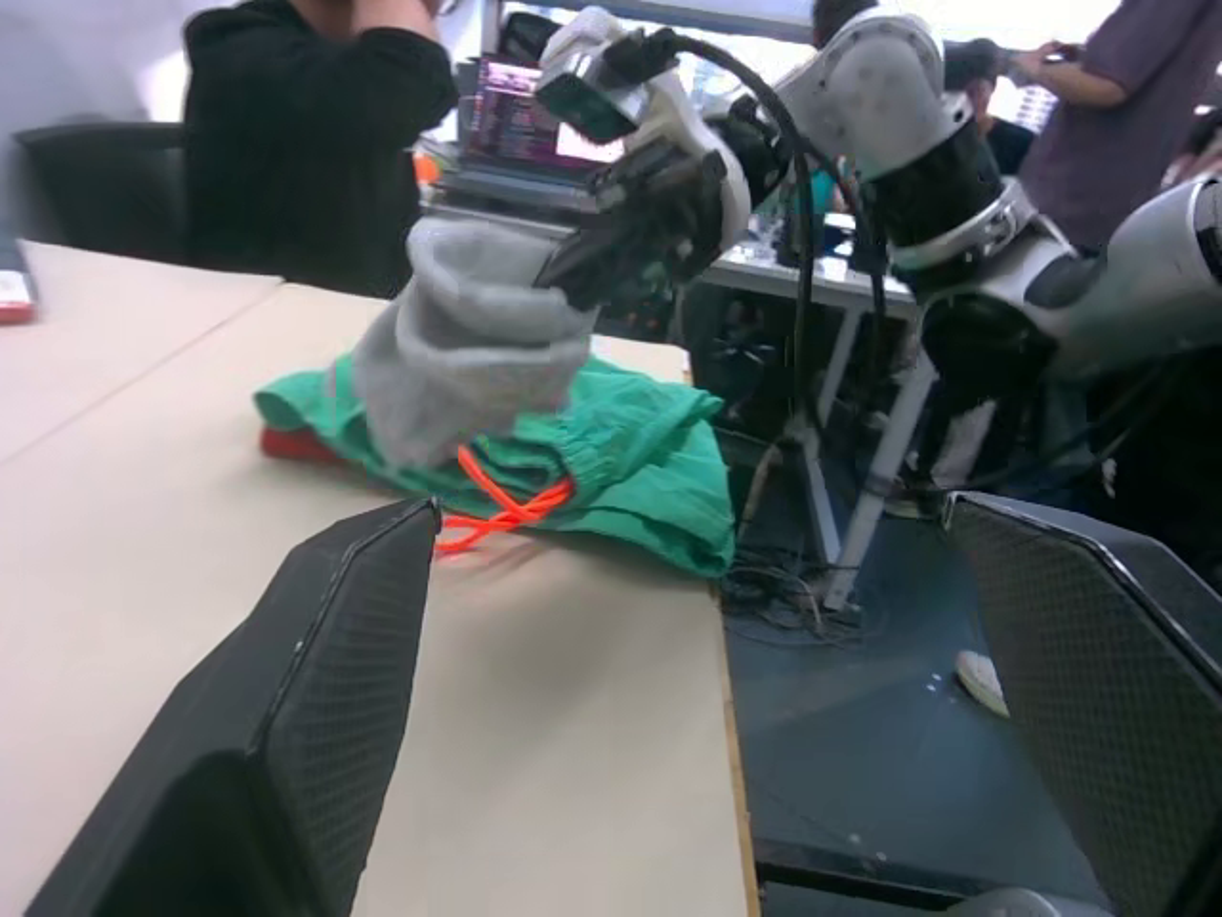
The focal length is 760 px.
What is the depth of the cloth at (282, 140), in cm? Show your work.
Physical size: about 26.1 cm
Edge pixels: (185, 123), (410, 163)
Size in the image = sqrt((410 - 185)^2 + (163 - 123)^2) = 229 px
Depth = focal length * physical size / size in the image = 760 * 26.1 / 229 = 86.6 cm
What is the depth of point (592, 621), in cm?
35.7
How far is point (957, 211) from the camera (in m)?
0.355
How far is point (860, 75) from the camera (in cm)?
32.5
